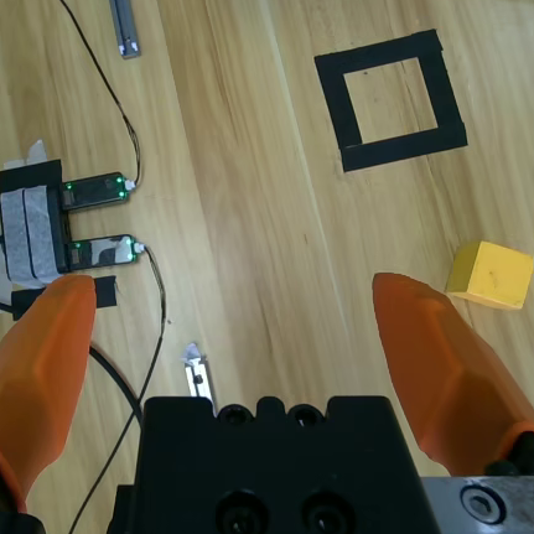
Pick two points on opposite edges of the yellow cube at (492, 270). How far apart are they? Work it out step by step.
Real size: about 4.3 cm
Edges: (482, 303), (500, 246)
Size in the image = sqrt((500 - 482)^2 + (303 - 246)^2) = 60 px
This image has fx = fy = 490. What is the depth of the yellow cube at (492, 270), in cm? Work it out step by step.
Depth = focal length * real size / size in the image = 490 * 4.3 / 60 = 35.1 cm
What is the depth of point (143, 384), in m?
0.391
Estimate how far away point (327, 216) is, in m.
0.393
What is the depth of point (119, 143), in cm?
40.9
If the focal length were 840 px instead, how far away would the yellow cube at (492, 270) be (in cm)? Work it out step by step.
Depth = focal length * real size / size in the image = 840 * 4.3 / 60 = 60.2 cm
